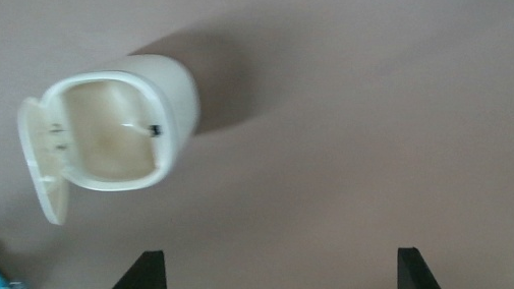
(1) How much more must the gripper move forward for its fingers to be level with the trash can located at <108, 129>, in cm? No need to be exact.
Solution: 32
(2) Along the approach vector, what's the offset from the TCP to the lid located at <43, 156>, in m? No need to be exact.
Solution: 0.23
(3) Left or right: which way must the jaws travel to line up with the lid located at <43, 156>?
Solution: left
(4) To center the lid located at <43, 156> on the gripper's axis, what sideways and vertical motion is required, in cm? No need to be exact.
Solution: 26 to the left, 2 down
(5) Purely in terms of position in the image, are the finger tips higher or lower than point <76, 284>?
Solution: higher
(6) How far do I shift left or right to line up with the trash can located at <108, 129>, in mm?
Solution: 241 to the left
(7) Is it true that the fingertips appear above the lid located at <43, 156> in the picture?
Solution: no
